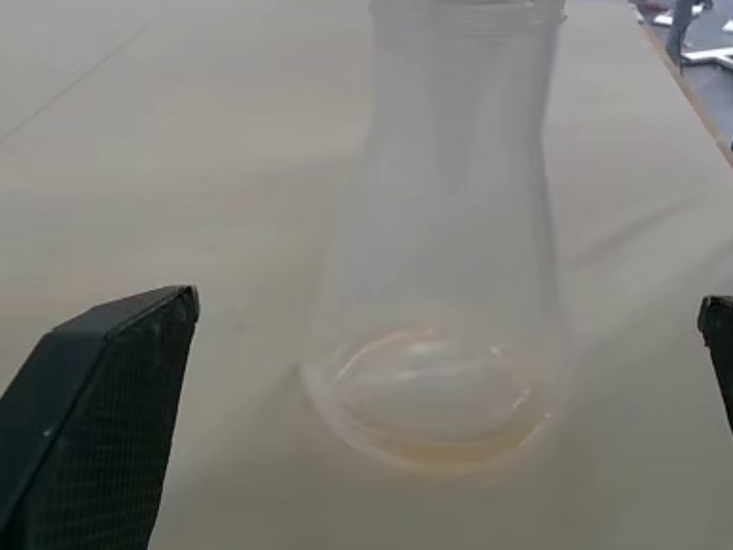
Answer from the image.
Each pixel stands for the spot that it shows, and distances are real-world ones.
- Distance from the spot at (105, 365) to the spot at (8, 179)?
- Measured in 3D, the distance from the spot at (8, 179) to the spot at (105, 365) is 322 millimeters.
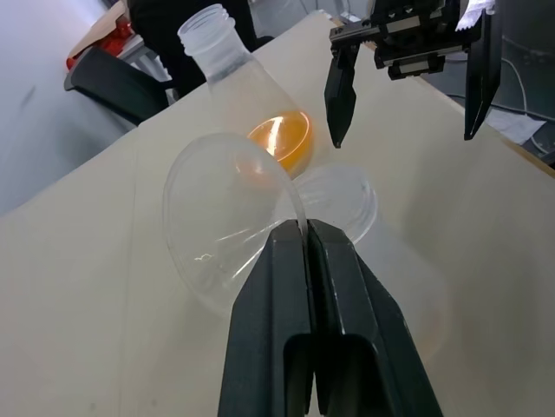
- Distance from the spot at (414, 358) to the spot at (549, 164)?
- Measured in 3D, the distance from the spot at (549, 164) to the spot at (414, 358) is 263 millimeters.
